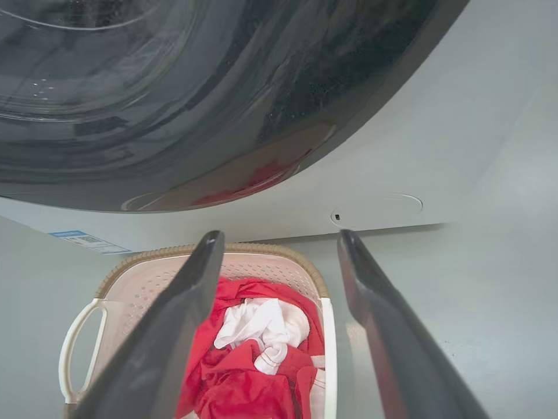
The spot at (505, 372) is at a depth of 30.1cm.
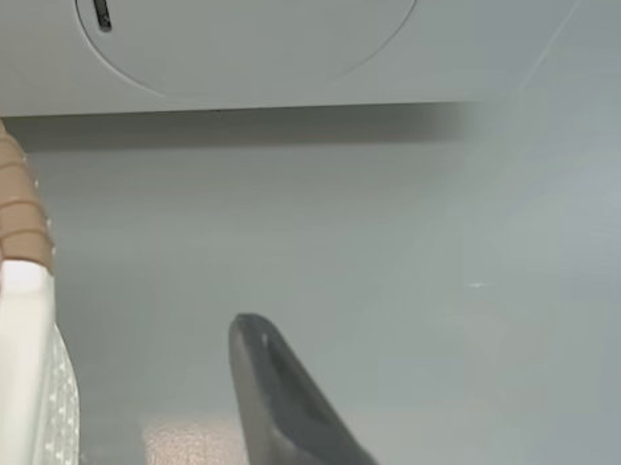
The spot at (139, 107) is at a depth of 27.9cm.
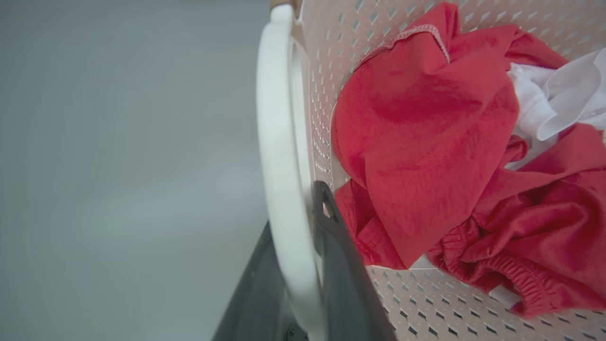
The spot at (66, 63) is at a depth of 35.3cm.
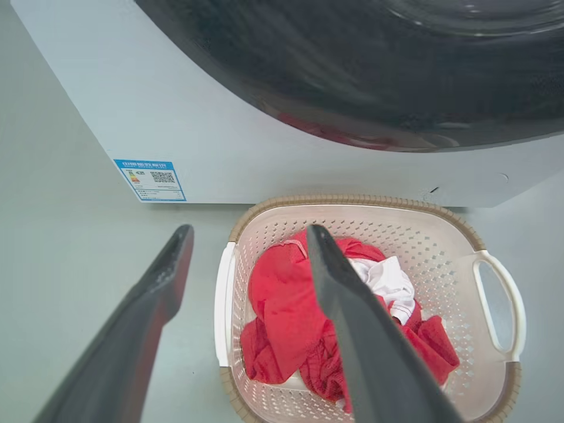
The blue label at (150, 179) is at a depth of 38.5cm.
